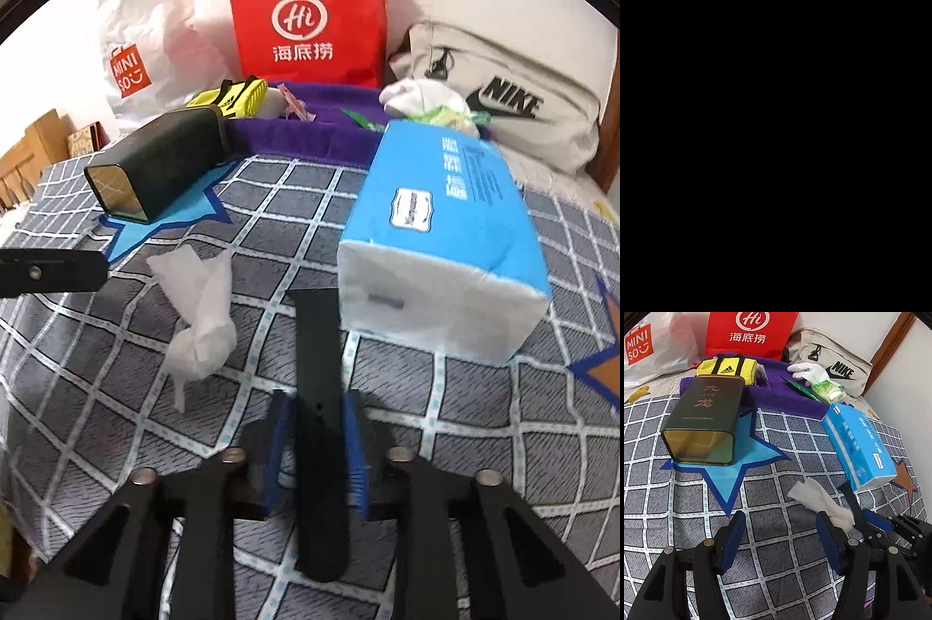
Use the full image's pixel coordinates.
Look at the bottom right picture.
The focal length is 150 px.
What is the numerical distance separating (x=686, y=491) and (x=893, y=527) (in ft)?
0.915

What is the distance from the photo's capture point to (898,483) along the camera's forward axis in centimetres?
26.4

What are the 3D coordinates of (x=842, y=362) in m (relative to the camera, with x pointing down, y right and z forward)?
(-0.348, 0.208, 0.358)

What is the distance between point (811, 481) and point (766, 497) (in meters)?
0.062

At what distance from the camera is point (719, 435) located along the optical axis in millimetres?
127

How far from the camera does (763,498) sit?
16.3 centimetres

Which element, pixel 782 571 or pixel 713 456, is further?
pixel 713 456

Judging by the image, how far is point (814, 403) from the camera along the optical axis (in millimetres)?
246

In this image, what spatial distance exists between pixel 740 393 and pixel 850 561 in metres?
0.195

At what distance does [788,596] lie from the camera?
0.353 ft

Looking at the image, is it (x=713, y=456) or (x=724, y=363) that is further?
(x=724, y=363)

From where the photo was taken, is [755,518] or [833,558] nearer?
[833,558]

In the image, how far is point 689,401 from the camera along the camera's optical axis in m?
0.130

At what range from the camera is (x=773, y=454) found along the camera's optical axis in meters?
0.198

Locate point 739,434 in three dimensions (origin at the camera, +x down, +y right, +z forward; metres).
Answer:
(-0.045, -0.055, 0.202)

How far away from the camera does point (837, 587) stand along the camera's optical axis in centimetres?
12.4

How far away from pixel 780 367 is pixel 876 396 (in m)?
0.554
